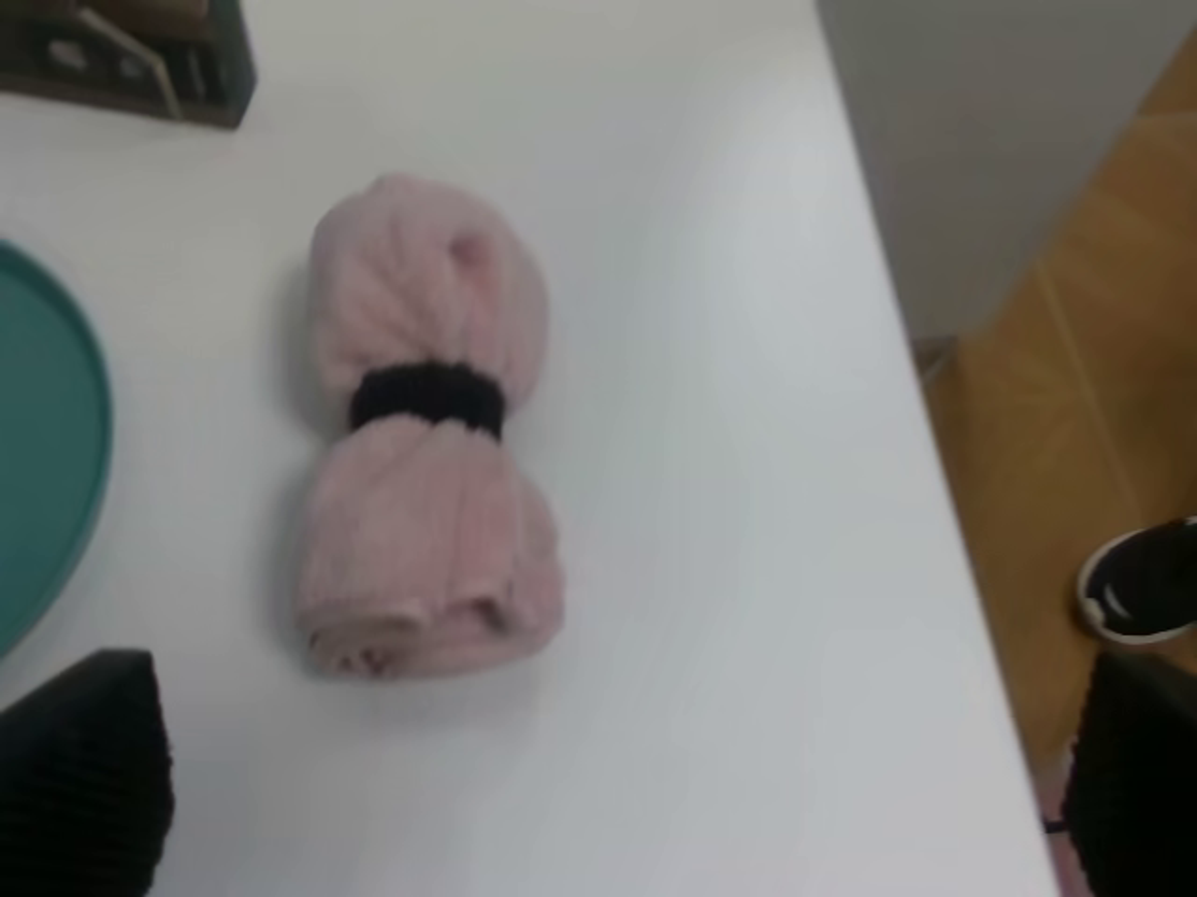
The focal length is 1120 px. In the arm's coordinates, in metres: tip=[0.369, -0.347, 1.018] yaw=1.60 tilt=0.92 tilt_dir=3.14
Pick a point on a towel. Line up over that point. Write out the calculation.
Towel: pixel (425, 430)
Going straight down, the gripper lands: below the picture
Error right in the picture ≈ -0.053 m
Error up in the picture ≈ 0.166 m
Picture right, in the arm's axes = (cos(yaw), sin(yaw)) = (cos(1.60), sin(1.60)) = (-0.029, 1.000)
Picture up, in the arm's axes = (-sin(yaw), cos(yaw)) = (-1.000, -0.029)
Move = error right * picture right + error up * picture up = -0.053 * (-0.029, 1.000) + 0.166 * (-1.000, -0.029) = (-0.164, -0.058) m
Goal = tip + move = (0.369, -0.347) + (-0.164, -0.058) = (0.205, -0.405) m
Distance to move = sqrt((-0.164)^2 + (-0.058)^2) = 0.174 m
Lined up to begin with (within 0.02 m)? 0.174 >= 0.02, so no
